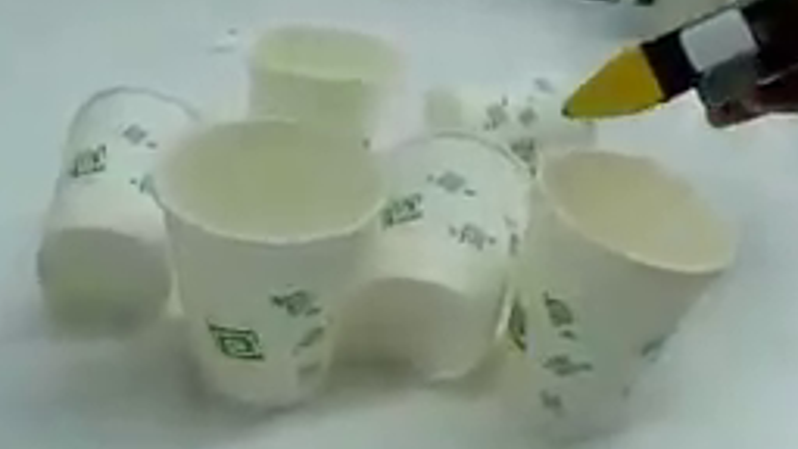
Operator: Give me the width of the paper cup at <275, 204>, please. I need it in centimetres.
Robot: roughly 5.6 centimetres
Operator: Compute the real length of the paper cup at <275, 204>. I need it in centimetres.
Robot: roughly 9.6 centimetres
